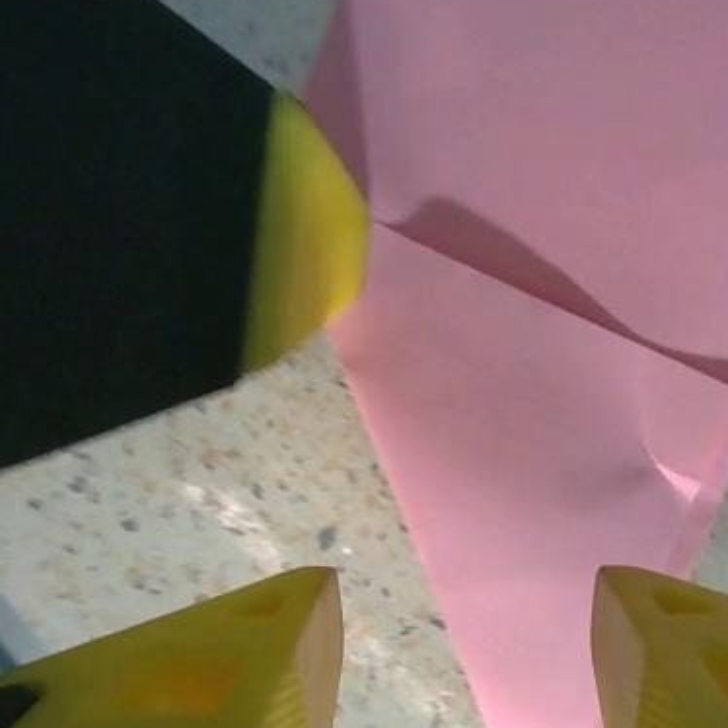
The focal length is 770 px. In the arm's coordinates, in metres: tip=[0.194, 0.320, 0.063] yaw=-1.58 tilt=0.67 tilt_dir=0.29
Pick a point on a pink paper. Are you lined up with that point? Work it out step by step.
Pink paper: pixel (610, 67)
Spot straight below the gripper: (532, 552)
Offset right in the picture ≈ 0.019 m
Offset up in the picture ≈ 0.096 m
Picture right, in the arm's axes = (cos(yaw), sin(yaw)) = (cos(-1.58), sin(-1.58)) = (-0.009, -1.000)
Picture up, in the arm's axes = (-sin(yaw), cos(yaw)) = (1.000, -0.009)
Move = offset right · picture right + offset up · picture up = 0.019 · (-0.009, -1.000) + 0.096 · (1.000, -0.009) = (0.096, -0.020) m
New position = tip + move = (0.194, 0.320) + (0.096, -0.020) = (0.290, 0.300) m
Length of the move = √(0.096² + (-0.020)²) = 0.098 m
Lined up (within 0.02 m)? 0.098 ≥ 0.02, so no
